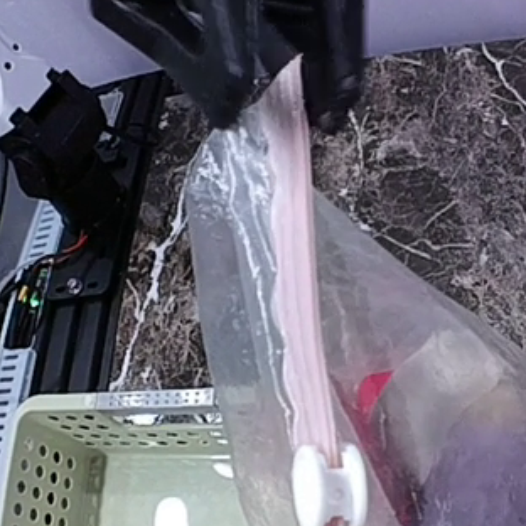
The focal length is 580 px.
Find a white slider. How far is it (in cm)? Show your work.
Location: (327, 494)
Opposite edges: (294, 493), (367, 487)
Apparent span = √((367 - 294)² + (493 - 487)²) = 73 px
Real span ≈ 1.2 cm
Distance = focal length × real span / apparent span = 580 × 1.2 / 73 = 9.5 cm
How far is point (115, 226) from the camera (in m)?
0.505
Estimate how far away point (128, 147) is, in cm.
56.9
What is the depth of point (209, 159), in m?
0.119
